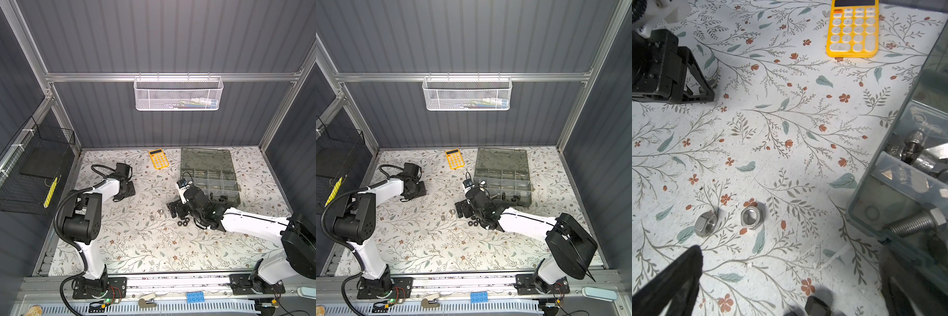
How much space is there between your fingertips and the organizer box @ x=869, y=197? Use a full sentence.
The Euclidean distance from the gripper fingertips to the organizer box @ x=869, y=197 is 149 millimeters.
